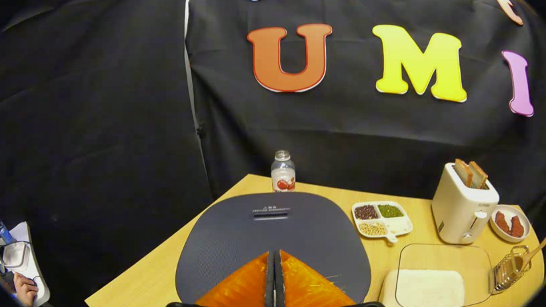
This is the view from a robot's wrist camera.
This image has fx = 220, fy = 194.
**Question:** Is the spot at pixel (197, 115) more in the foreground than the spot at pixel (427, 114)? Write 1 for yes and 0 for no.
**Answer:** 0

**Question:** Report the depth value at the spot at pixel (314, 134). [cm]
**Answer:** Roughly 70.1 centimeters.

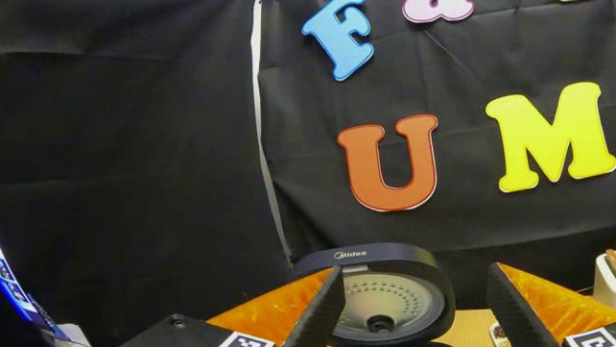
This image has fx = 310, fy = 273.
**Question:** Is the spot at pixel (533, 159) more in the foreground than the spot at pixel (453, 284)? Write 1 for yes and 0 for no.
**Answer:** 1

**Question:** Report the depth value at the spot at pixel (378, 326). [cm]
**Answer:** Roughly 38.7 centimeters.

